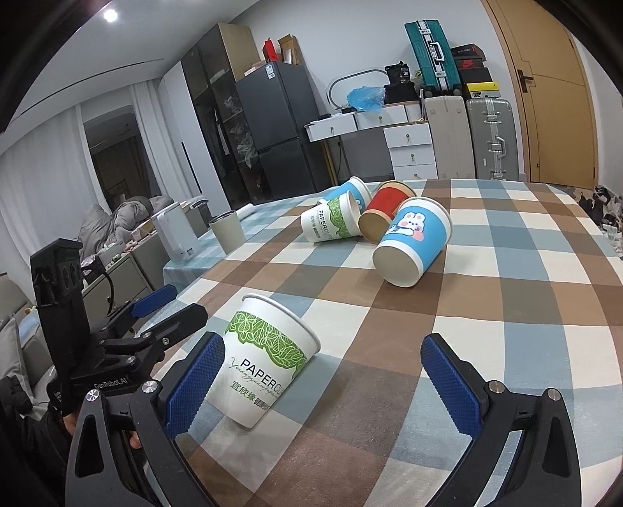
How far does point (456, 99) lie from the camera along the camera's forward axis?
1.172 meters

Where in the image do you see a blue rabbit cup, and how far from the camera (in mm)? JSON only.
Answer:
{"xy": [413, 242], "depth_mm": 226}

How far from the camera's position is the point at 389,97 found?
1493mm

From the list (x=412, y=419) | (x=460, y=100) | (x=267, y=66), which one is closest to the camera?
(x=412, y=419)

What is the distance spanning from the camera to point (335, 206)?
1.181 ft

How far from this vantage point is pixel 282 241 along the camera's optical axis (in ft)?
1.527

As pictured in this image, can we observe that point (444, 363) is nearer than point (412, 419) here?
Yes

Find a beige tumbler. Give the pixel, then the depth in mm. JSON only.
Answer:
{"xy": [227, 232], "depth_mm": 641}

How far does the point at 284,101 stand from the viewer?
5.992 feet

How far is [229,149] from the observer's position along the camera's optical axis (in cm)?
274.9

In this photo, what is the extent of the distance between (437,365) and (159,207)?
231.1 centimetres

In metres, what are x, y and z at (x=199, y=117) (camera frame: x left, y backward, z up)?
(1.765, -2.613, 2.182)

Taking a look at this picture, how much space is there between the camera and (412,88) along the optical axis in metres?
1.364

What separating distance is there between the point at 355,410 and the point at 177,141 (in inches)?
174.18

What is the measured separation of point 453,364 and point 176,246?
3.412 feet

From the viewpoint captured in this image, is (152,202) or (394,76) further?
(152,202)

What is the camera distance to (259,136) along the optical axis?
219.7 centimetres

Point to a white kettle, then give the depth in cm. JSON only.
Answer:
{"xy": [175, 234], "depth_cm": 85.8}

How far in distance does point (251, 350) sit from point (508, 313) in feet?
0.736

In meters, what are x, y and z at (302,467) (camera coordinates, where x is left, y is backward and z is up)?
(0.013, -0.120, -0.134)
